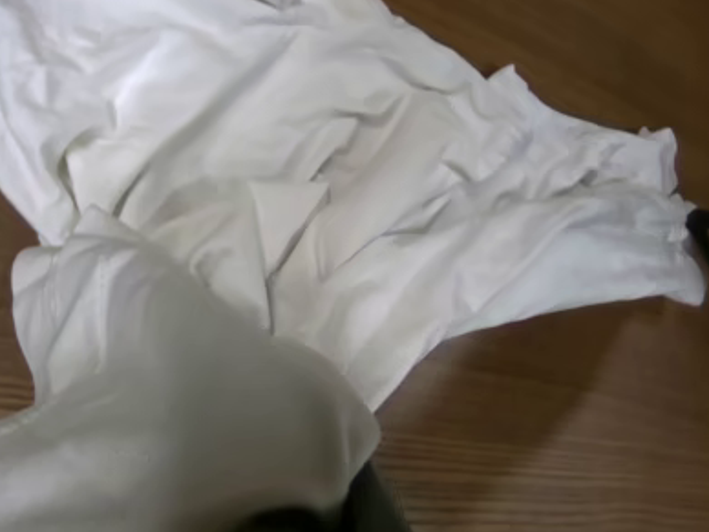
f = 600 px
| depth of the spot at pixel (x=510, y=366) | 0.420 m |
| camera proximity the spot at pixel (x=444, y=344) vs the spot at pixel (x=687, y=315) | The spot at pixel (x=444, y=344) |
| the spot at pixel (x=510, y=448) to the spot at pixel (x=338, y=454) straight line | 0.365 m |
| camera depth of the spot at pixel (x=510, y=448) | 0.420 m |
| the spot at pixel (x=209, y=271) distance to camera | 0.307 m |
